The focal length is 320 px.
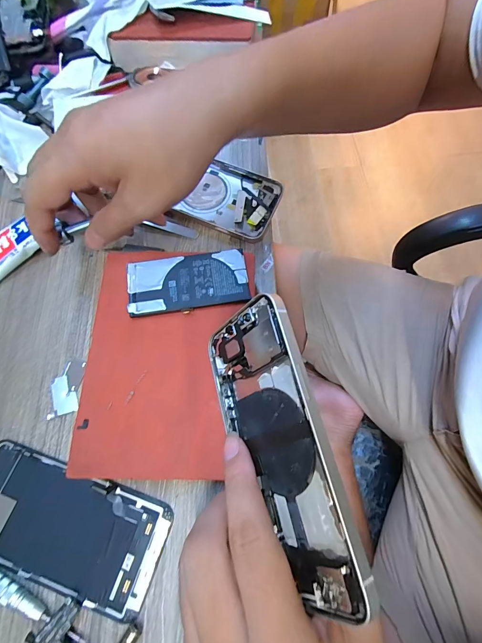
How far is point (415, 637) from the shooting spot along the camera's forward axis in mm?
296

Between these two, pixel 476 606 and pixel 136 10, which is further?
pixel 136 10

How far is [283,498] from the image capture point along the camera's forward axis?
0.536 feet

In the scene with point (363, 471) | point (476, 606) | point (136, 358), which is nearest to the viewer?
point (136, 358)

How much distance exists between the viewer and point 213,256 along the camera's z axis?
0.24m

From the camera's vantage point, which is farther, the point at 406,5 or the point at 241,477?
the point at 406,5

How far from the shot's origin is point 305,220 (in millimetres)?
1187

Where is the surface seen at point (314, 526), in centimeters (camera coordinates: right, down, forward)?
(3.4, 9.5, 14.7)

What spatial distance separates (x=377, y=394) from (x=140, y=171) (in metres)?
0.39

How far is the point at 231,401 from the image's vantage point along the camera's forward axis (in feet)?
0.66

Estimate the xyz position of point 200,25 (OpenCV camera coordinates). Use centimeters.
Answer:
(-4.3, -31.8, 34.8)

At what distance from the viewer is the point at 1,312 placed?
273mm

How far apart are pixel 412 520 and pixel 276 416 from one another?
0.32m

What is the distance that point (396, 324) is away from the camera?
419 mm

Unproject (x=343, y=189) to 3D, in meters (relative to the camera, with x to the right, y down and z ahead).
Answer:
(0.372, -0.478, 1.171)

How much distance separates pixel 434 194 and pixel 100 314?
1.25 meters

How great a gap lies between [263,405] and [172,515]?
111 mm

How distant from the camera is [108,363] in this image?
212 mm

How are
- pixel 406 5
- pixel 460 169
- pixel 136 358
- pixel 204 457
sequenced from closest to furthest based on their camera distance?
pixel 204 457, pixel 136 358, pixel 406 5, pixel 460 169

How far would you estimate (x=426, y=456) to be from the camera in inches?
14.86

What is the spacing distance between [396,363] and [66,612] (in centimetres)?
39.6

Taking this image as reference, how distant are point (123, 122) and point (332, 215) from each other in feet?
3.69

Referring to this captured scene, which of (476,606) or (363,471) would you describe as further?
(363,471)
